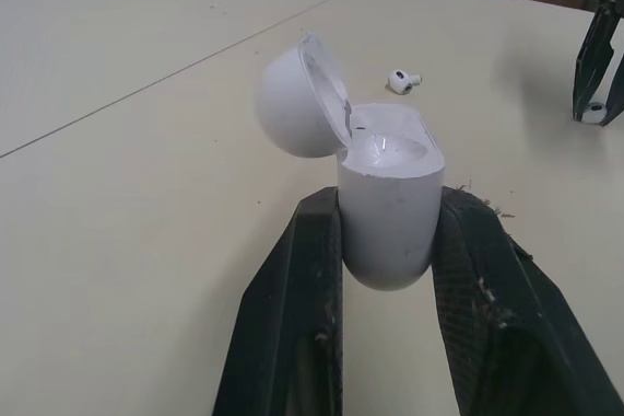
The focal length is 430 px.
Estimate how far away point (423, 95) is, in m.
0.30
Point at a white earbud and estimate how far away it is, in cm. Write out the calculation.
Pixel: (401, 82)
Endpoints: (388, 79), (413, 85)
Size in pixels = sqrt((413 - 388)^2 + (85 - 79)^2) = 26 px
Physical size: about 1.8 cm
Distance from the camera = focal length * physical size / size in pixels = 430 * 1.8 / 26 = 29.8 cm
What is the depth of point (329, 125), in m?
0.08
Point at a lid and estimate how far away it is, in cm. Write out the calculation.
Pixel: (302, 104)
Endpoints: (279, 57), (328, 155)
Size in pixels = sqrt((328 - 279)^2 + (155 - 57)^2) = 110 px
Physical size: about 2.1 cm
Distance from the camera = focal length * physical size / size in pixels = 430 * 2.1 / 110 = 8.2 cm
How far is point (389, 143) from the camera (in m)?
0.08
